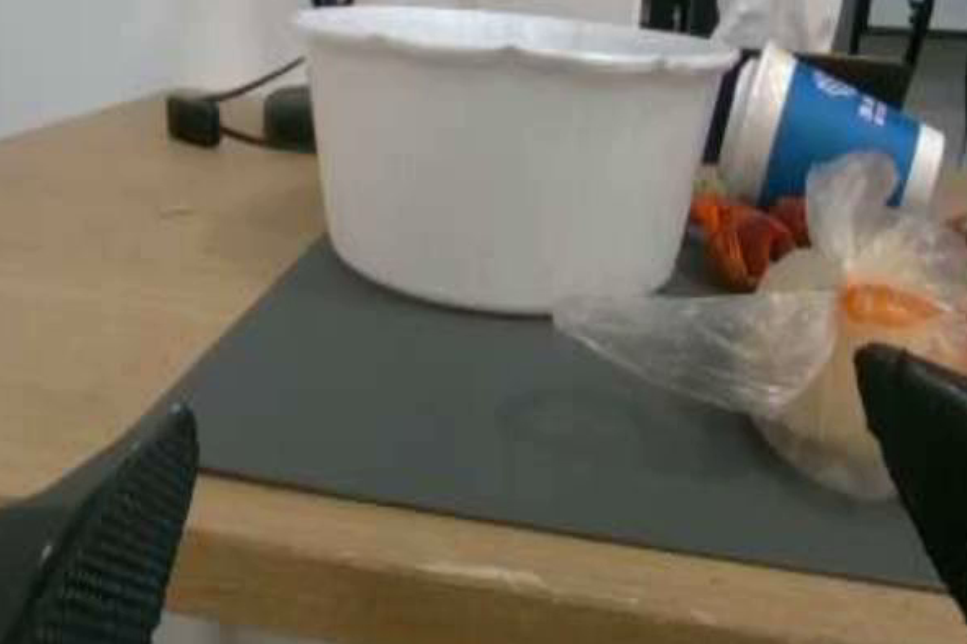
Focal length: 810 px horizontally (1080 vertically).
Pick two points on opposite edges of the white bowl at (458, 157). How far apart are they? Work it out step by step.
Real size ~ 18.1 cm
Opposite edges: (317, 144), (695, 180)
Size in the image = sqrt((695 - 317)**2 + (180 - 144)**2) = 380 px
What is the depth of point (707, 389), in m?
0.252
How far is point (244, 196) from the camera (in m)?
0.531
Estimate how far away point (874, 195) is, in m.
0.277
